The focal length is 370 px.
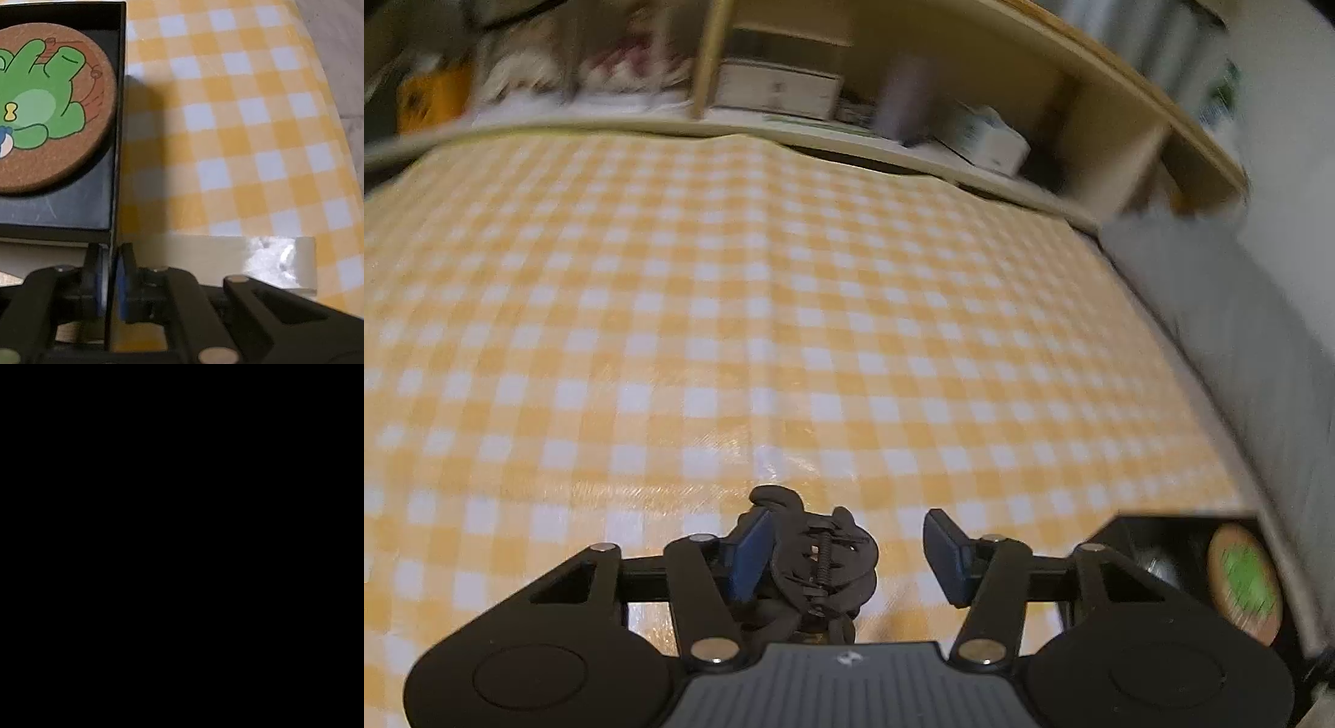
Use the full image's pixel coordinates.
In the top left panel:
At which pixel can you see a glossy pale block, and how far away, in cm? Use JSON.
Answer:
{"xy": [279, 258], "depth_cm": 21.5}

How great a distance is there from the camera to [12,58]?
0.567 ft

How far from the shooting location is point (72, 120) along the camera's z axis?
0.164 metres

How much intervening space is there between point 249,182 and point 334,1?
0.690 feet

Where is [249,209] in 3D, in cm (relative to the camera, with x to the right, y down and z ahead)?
(4.2, 1.7, 22.6)

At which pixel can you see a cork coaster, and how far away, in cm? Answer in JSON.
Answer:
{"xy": [25, 108], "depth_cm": 16.4}

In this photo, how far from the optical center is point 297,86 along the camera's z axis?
10.21 inches

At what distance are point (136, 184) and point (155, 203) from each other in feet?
0.054

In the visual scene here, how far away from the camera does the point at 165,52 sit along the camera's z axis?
25.2 cm

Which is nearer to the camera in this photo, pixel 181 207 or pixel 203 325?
pixel 203 325

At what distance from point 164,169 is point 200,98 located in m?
0.057

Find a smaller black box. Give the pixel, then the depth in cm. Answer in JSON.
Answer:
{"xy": [15, 208], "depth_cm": 15.6}

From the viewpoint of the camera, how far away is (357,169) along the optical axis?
0.250m

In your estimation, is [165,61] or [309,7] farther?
[309,7]

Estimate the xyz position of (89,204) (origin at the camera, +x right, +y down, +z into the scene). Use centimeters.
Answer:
(-4.1, 1.0, 16.1)

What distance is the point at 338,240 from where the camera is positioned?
0.746ft

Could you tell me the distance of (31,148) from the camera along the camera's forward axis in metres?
0.158

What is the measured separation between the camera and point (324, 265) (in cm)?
22.1

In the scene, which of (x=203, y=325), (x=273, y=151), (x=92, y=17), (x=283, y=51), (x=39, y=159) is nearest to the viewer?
(x=203, y=325)
